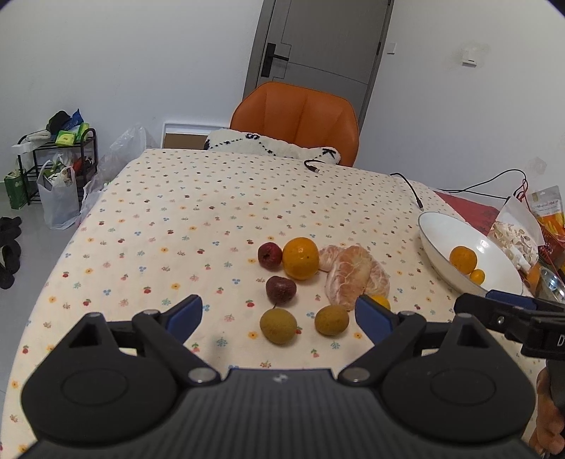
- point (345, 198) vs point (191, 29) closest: Point (345, 198).
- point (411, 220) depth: 0.438 m.
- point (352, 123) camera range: 0.875 m.
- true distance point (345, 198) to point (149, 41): 1.625 m.
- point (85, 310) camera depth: 0.165 m.
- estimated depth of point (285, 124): 0.951 m.
